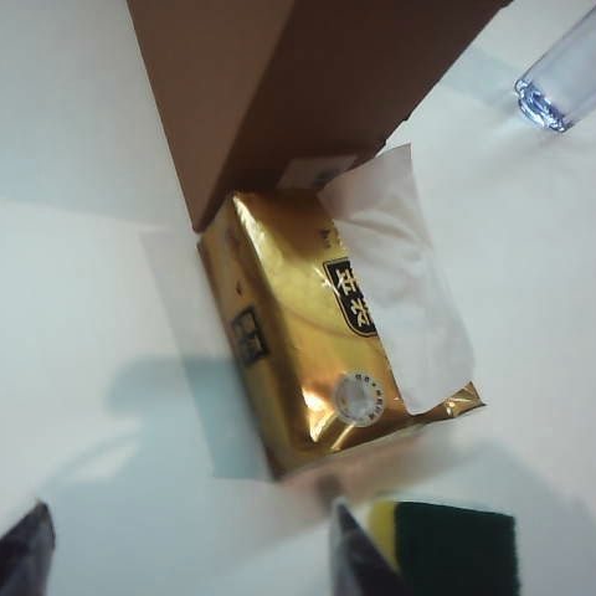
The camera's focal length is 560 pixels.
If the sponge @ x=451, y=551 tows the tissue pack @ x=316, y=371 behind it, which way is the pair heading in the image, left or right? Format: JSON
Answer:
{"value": "right"}
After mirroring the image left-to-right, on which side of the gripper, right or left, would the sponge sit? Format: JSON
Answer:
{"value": "left"}
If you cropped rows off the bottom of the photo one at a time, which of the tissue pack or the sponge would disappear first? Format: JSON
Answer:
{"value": "the sponge"}
